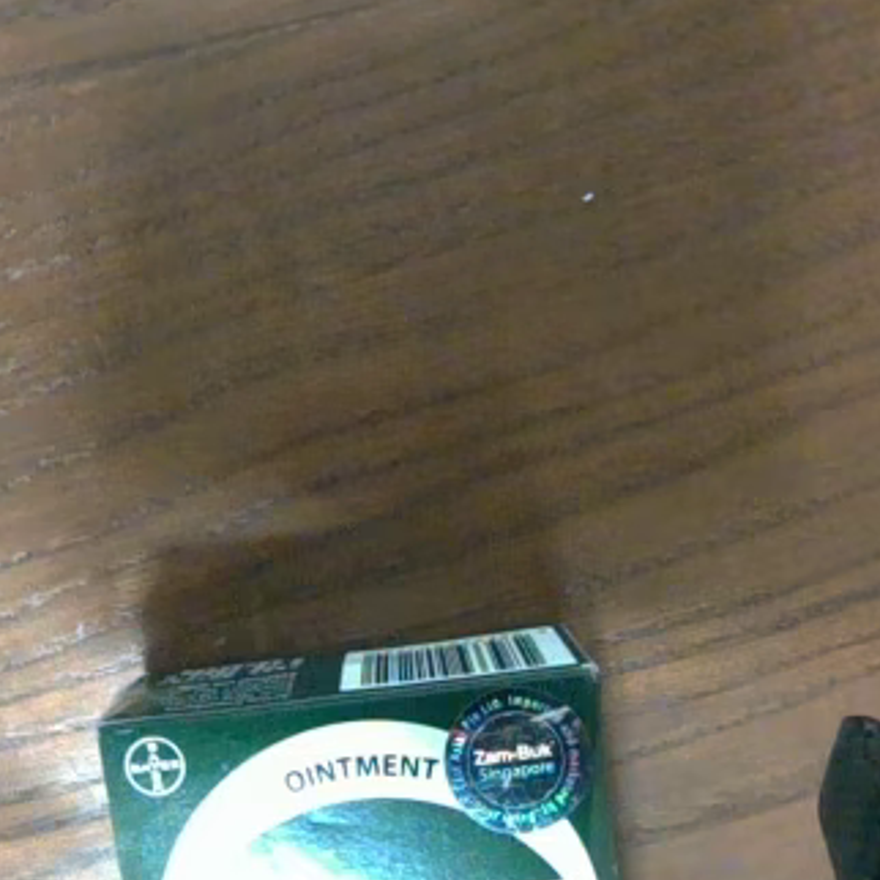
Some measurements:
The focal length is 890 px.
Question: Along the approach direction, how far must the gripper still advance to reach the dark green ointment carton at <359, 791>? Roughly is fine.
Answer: Roughly 1cm.

